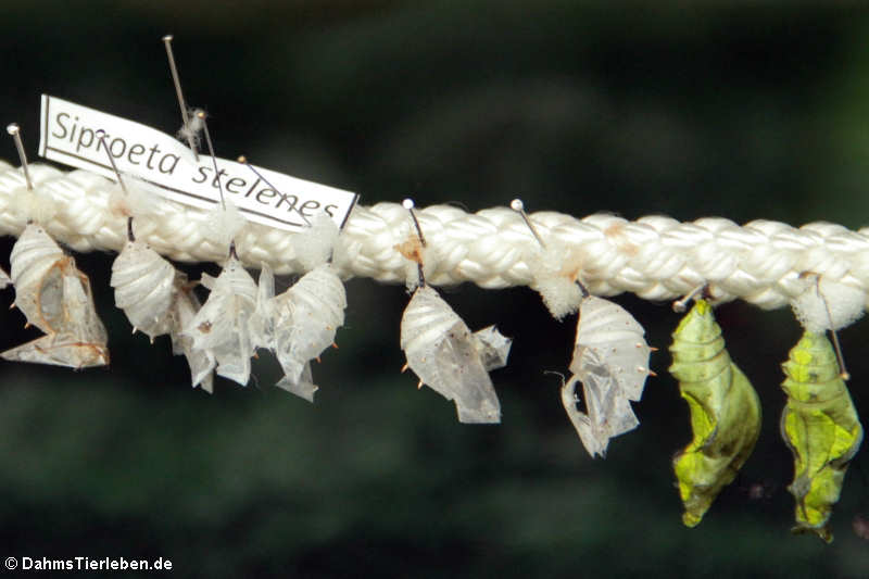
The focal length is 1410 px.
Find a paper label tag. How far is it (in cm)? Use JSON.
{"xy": [183, 168], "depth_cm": 19.0}
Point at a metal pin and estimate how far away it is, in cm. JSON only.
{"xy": [179, 93], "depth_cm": 18.3}
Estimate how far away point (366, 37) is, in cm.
20.4
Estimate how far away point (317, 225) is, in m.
0.186
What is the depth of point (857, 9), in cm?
20.2
